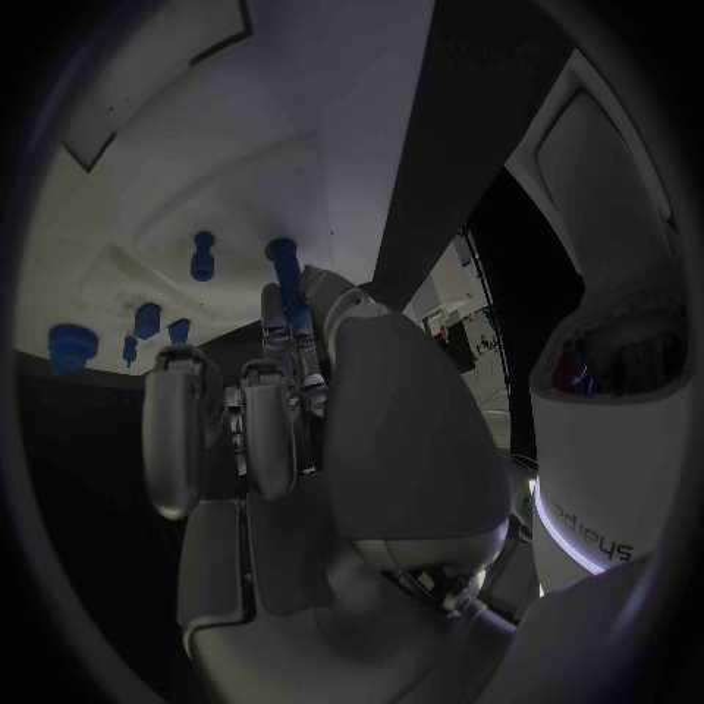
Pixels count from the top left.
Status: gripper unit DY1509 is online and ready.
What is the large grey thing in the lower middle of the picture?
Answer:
A robot hand
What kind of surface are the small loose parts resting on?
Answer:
A pale, whitish tabletop
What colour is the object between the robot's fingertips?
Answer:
Blue
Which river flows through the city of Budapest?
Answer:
The Danube flows through Budapest.
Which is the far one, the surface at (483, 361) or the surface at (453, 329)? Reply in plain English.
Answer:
The more distant is the surface at (483, 361).
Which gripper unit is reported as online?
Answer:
The gripper unit reported as online is DY1509.
